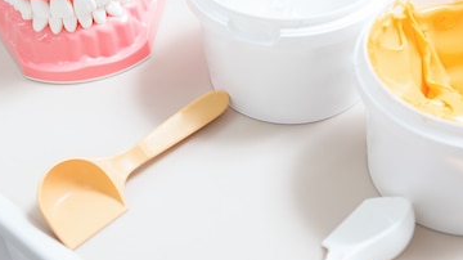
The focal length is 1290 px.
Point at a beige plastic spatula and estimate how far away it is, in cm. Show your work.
Location: (107, 178)
Opposite edges: (46, 222), (226, 93)
Apparent span = √((226 - 46)² + (222 - 93)²) = 221 px
Physical span ≈ 9.1 cm
Distance = focal length · physical span / apparent span = 1290 · 9.1 / 221 = 53.1 cm
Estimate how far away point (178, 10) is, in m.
0.624
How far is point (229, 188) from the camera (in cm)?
53.2
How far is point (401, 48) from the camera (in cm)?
52.3
